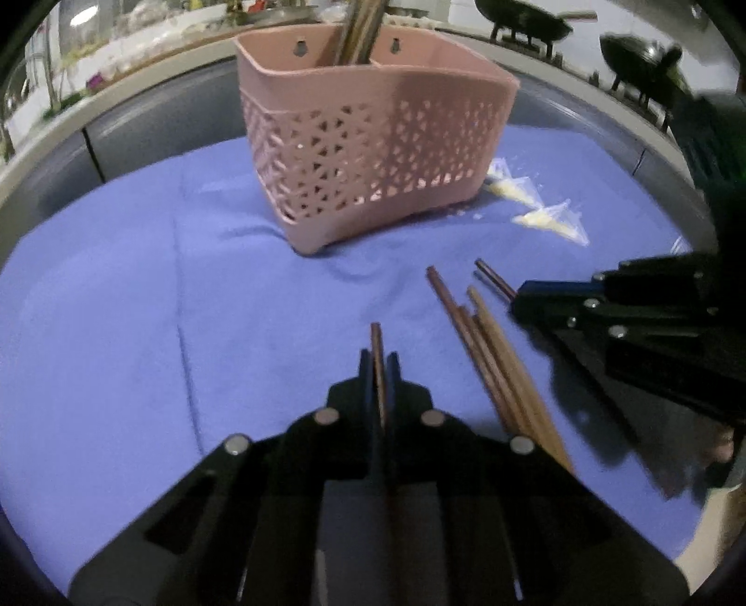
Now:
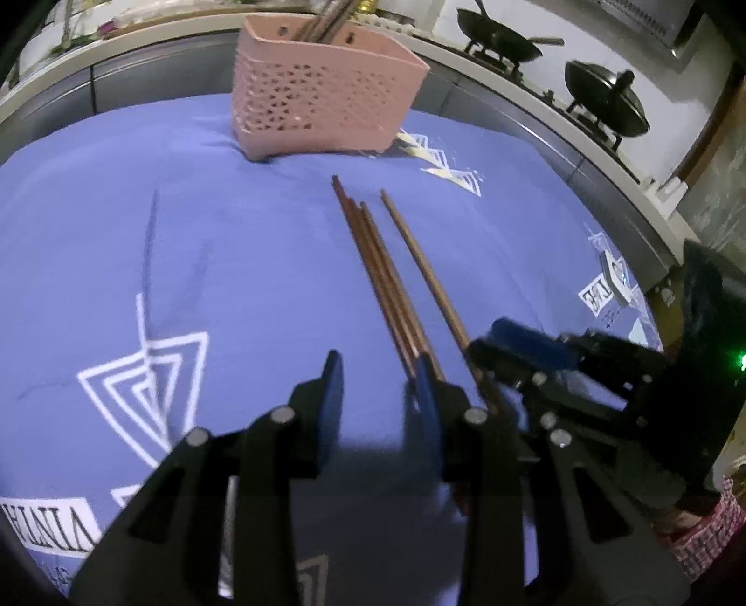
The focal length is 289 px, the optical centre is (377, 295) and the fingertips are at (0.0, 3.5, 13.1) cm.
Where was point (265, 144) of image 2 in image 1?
[320, 232]
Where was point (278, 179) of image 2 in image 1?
[352, 287]
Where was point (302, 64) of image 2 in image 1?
[354, 103]
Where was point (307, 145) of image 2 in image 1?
[378, 220]
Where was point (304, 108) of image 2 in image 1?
[368, 171]
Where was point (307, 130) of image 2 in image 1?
[375, 200]
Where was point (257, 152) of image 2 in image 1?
[310, 244]
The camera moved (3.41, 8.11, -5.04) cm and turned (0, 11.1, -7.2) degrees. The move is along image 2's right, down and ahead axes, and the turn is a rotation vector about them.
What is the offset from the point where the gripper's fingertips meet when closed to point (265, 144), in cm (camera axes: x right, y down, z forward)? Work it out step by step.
In image 1: (320, 232)
Lens distortion: too large to triangulate
Depth ≈ 19.6 cm
Right of the camera ≈ -9.0 cm
Down from the camera ≈ -12.1 cm
Offset = (right, down, depth) − fingertips = (-9.0, -12.1, 19.6) − (0.0, 3.5, 13.1) = (-9.0, -15.6, 6.5) cm
Between the fingers? no
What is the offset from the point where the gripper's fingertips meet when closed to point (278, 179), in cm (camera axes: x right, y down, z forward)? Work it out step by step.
In image 1: (352, 287)
Lens distortion: too large to triangulate
Depth ≈ 20.0 cm
Right of the camera ≈ -7.6 cm
Down from the camera ≈ -8.9 cm
Offset = (right, down, depth) − fingertips = (-7.6, -8.9, 20.0) − (0.0, 3.5, 13.1) = (-7.6, -12.4, 6.9) cm
Between the fingers? no
